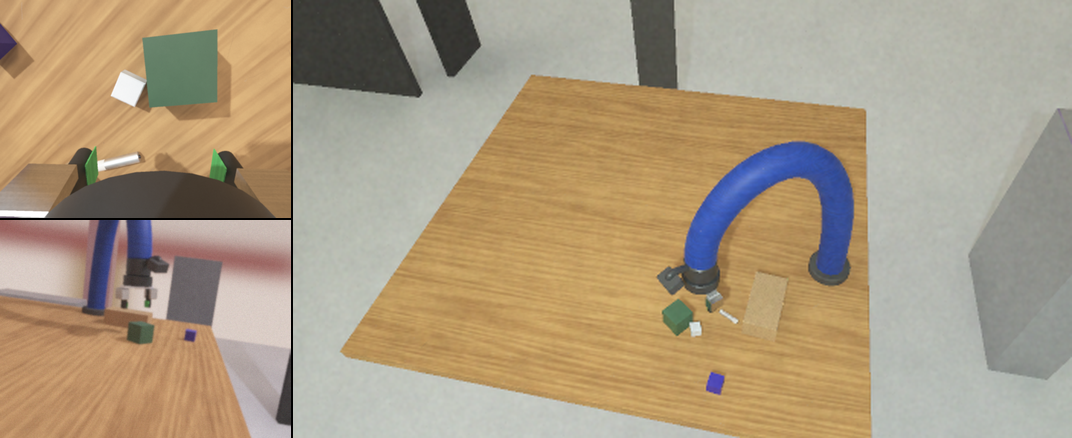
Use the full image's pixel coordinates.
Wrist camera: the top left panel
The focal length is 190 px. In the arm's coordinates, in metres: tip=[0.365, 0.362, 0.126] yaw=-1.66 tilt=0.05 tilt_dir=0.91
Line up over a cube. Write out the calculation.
Cube: pixel (129, 87)
Going straight down, the gripper lands at: (155, 117)
Offset right in the image ≈ -0.022 m
Offset up in the image ≈ 0.032 m
Image right, in the arm's axes = (cos(yaw), sin(yaw)) = (cos(-1.66), sin(-1.66)) = (-0.089, -0.996)
Image up, in the arm's axes = (-sin(yaw), cos(yaw)) = (0.996, -0.089)
Move = offset right · image right + offset up · image up = -0.022 · (-0.089, -0.996) + 0.032 · (0.996, -0.089) = (0.034, 0.019) m
Target = tip + move = (0.365, 0.362) + (0.034, 0.019) = (0.399, 0.381) m
Distance to move = √(0.034² + 0.019²) = 0.039 m
Lined up already (within 0.02 m)? 0.039 ≥ 0.02, so no
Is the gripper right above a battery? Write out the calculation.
Battery: pixel (118, 161)
Going straight down, the gripper lands at: (155, 117)
Offset right in the image ≈ -0.034 m
Offset up in the image ≈ -0.042 m
Image right, in the arm's axes = (cos(yaw), sin(yaw)) = (cos(-1.66), sin(-1.66)) = (-0.089, -0.996)
Image up, in the arm's axes = (-sin(yaw), cos(yaw)) = (0.996, -0.089)
Move = offset right · image right + offset up · image up = -0.034 · (-0.089, -0.996) + (-0.042) · (0.996, -0.089) = (-0.039, 0.038) m
Target = tip + move = (0.365, 0.362) + (-0.039, 0.038) = (0.326, 0.400) m
Distance to move = √((-0.039)² + 0.038²) = 0.054 m
Lined up (within 0.02 m)? 0.054 ≥ 0.02, so no
